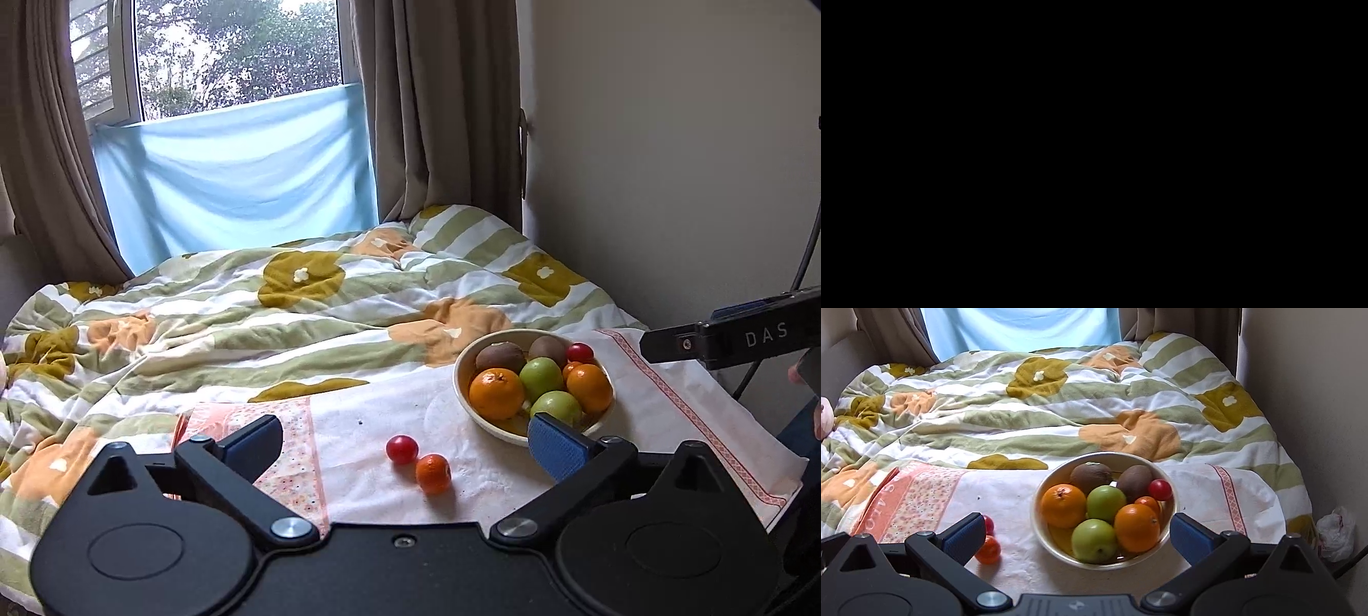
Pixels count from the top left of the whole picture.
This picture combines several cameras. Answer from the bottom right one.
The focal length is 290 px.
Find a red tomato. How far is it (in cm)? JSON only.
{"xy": [1160, 489], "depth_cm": 36.7}
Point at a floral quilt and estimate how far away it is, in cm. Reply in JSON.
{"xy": [1032, 403], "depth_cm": 99.8}
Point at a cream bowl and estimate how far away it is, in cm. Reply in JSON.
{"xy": [1037, 519], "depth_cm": 37.6}
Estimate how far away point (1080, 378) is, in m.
0.980
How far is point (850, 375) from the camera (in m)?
1.209
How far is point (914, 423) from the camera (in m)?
1.024
